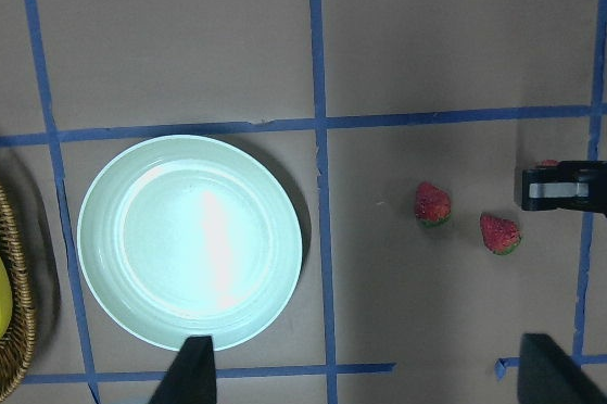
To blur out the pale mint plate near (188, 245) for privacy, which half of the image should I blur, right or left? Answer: left
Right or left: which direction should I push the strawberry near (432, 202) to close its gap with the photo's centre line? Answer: left
